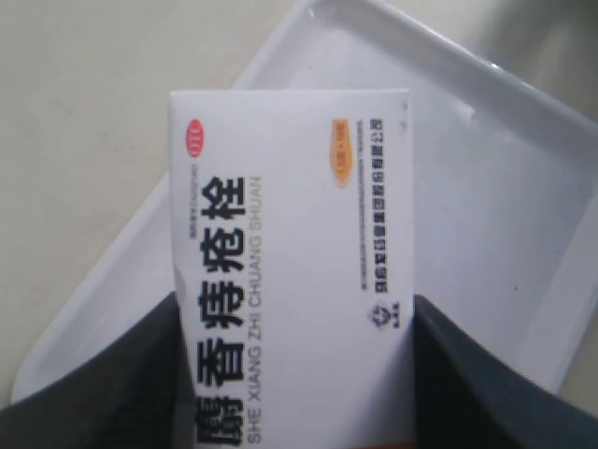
Which is closest to the camera between the point at (379,265) and the point at (41,419)? Looking at the point at (379,265) and the point at (41,419), what sits nearer the lens is the point at (41,419).
Depth of the point at (255,203) from the viewer, in inches? The camera is separated from the point at (255,203) by 3.8 inches.
Tell me how far into the scene the point at (263,117) sits, measured from the camera. [inches] The camera depth at the point at (263,117) is 3.8 inches.
Estimate the distance from the camera to the point at (479,130). [inches] From the lens, the point at (479,130) is about 9.1 inches away.
distance the point at (376,317) and the point at (379,265)
[inches] The distance separating the point at (376,317) and the point at (379,265) is roughly 0.4 inches.
depth of the point at (376,317)
[inches] As far as I can tell, the point at (376,317) is 3.7 inches from the camera.
What's the camera depth reading for the point at (351,254), in inches? Seen from the camera, the point at (351,254) lies at a depth of 3.7 inches.
